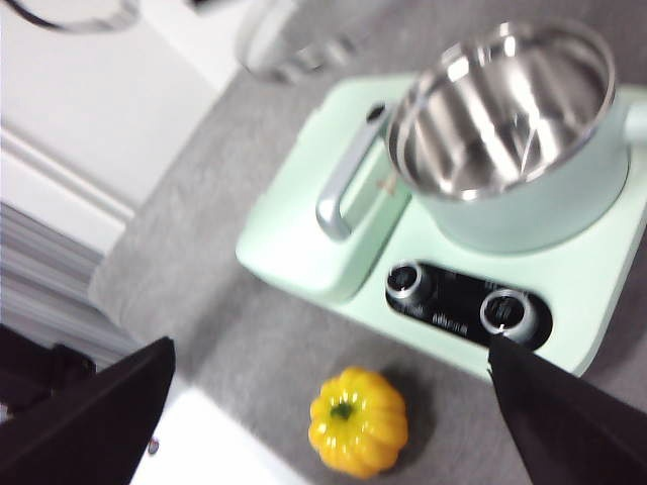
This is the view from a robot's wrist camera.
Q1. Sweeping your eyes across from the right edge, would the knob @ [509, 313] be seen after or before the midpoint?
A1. before

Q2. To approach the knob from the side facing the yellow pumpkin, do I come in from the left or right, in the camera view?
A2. left

